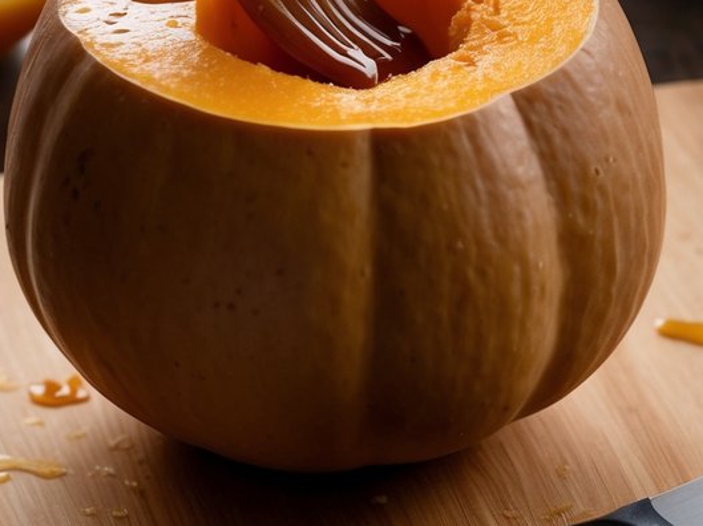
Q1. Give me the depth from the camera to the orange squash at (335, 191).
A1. It's about 61 centimetres away.

